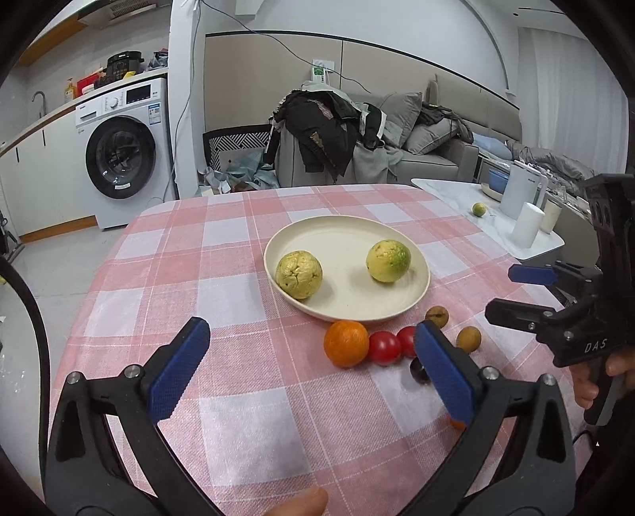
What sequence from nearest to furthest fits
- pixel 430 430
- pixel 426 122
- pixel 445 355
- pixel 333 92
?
pixel 445 355 → pixel 430 430 → pixel 333 92 → pixel 426 122

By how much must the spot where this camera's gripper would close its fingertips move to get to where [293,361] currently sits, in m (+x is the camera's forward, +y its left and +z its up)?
(0.084, 0.017, -0.071)

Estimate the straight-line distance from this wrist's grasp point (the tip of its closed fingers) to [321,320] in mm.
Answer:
135

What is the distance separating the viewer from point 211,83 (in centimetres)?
152.9

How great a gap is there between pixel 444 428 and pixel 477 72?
11.268 ft

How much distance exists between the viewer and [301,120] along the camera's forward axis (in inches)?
42.53

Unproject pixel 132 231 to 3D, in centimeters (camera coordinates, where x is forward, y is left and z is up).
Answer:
(38.8, 35.1, 3.7)

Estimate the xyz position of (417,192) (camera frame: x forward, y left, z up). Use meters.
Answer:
(0.610, -0.290, 0.157)

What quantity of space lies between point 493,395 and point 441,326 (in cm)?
20.9

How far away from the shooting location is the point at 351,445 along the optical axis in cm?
14.6

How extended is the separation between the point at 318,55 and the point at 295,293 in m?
2.139

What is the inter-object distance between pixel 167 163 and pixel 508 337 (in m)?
1.587

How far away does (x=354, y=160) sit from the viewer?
1.294 metres

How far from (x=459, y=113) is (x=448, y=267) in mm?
2627

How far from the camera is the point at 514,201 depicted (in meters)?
0.767

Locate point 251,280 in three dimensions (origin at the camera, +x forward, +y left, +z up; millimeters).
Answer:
(304, 76, -40)

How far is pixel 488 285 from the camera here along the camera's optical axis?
11.96 inches

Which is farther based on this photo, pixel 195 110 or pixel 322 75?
pixel 322 75

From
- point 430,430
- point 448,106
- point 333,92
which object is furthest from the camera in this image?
point 448,106

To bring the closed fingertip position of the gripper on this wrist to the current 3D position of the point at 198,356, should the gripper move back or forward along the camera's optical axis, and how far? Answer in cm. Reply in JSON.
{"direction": "back", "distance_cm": 4.0}

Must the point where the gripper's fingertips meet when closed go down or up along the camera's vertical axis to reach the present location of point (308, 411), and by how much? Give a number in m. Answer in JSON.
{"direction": "down", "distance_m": 0.101}

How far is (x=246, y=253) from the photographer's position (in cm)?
35.1

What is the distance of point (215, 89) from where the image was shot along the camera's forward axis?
1.574m

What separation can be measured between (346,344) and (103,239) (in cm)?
182.0

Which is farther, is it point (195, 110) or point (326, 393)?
point (195, 110)

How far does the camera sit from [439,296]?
287 millimetres

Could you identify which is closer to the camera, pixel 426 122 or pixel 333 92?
pixel 333 92
